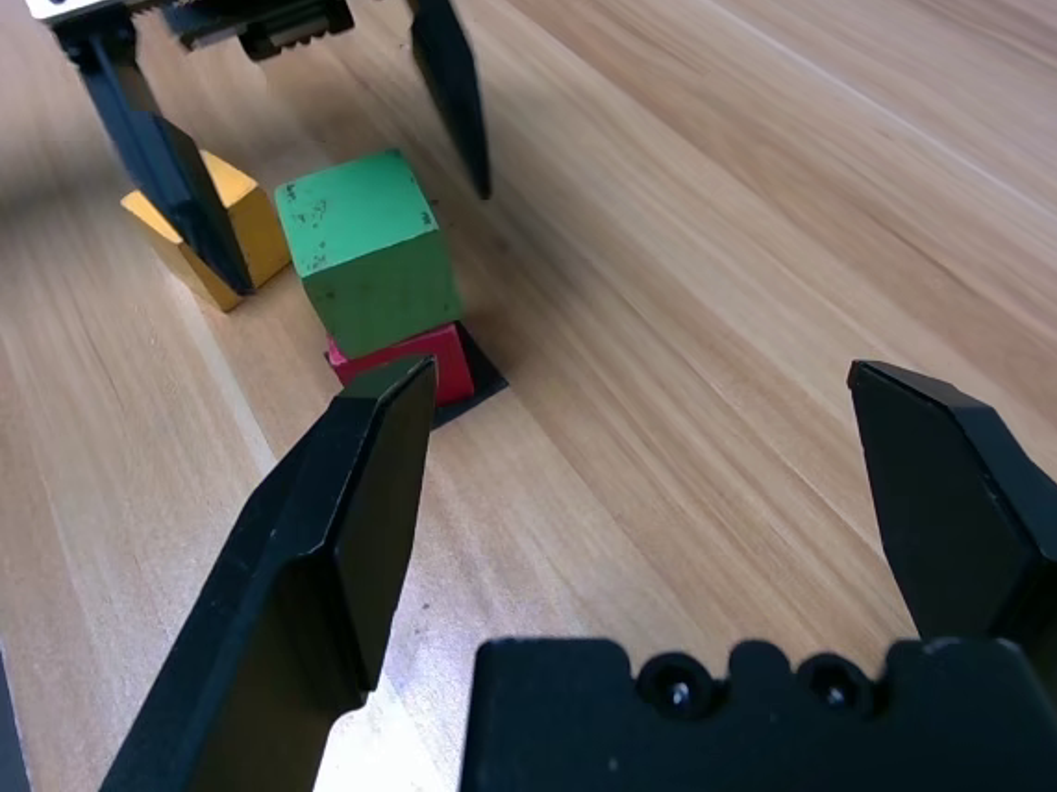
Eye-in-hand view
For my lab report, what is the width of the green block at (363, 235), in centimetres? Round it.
Probably around 4 cm.
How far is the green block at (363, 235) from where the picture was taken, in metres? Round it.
Its depth is about 0.20 m.
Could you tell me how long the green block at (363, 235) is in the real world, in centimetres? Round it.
Looks like 6 cm.
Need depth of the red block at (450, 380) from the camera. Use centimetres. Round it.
That's 25 cm.
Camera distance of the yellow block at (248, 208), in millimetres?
It's 278 mm away.
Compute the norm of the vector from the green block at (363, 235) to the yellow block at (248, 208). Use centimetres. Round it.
Around 10 cm, point to point.
